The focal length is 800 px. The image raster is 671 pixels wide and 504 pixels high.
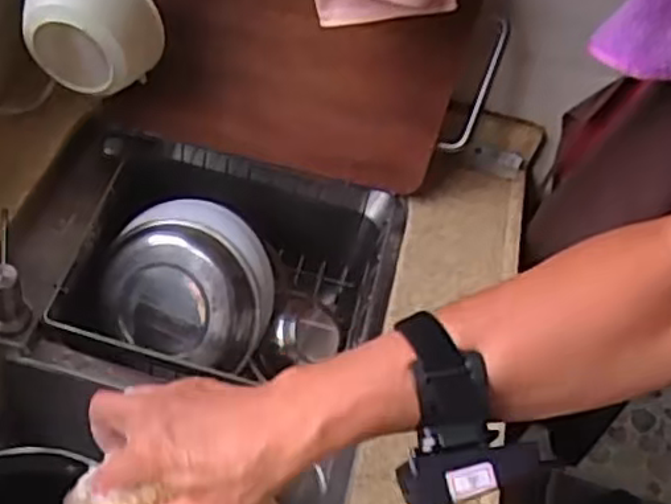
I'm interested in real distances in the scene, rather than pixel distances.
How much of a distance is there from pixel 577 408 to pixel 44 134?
634mm

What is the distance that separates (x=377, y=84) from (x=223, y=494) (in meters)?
0.51

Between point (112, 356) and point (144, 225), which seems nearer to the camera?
point (112, 356)

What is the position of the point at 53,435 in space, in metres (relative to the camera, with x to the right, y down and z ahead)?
(-0.268, 0.174, 0.710)

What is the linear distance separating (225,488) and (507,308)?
0.18m

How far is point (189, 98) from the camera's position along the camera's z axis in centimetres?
84.1

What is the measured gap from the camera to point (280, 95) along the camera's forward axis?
2.733 feet

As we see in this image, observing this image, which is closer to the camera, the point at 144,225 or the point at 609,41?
the point at 609,41

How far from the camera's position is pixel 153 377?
0.71 metres

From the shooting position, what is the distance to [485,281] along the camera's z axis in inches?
32.53

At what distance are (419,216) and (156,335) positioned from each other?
1.005ft

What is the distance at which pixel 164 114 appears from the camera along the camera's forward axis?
850 millimetres

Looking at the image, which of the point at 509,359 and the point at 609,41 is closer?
the point at 509,359

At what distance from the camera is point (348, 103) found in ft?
2.75

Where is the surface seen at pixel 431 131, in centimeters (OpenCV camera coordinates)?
(8.6, -11.6, 84.3)

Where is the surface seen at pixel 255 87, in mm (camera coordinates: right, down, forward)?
(-87, -165, 831)

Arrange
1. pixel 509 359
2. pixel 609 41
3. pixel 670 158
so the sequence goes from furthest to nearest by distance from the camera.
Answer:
pixel 670 158, pixel 609 41, pixel 509 359

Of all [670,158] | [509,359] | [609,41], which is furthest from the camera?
[670,158]

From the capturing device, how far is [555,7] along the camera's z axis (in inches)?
31.57

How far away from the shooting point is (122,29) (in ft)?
2.46

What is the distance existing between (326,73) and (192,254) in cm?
22.6

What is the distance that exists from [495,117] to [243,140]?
27.2cm

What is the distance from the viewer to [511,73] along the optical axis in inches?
36.00
